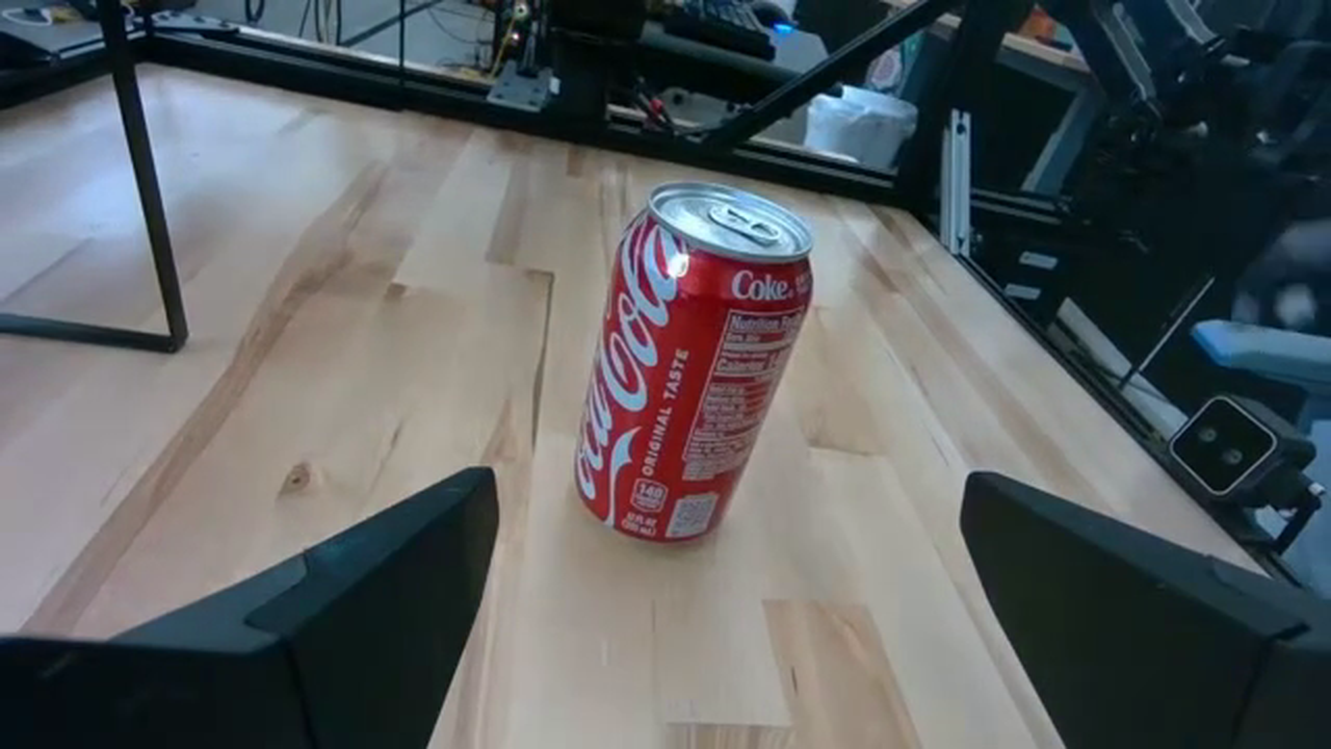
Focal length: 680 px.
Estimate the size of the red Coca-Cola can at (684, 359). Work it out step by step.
Real size ≈ 13.1 cm
Endpoints: (627, 533), (741, 192)
Size in pixels = sqrt((741 - 627)^2 + (533 - 192)^2) = 360 px
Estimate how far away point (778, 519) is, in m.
0.29
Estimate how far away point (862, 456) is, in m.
0.34
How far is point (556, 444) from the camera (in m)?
0.30
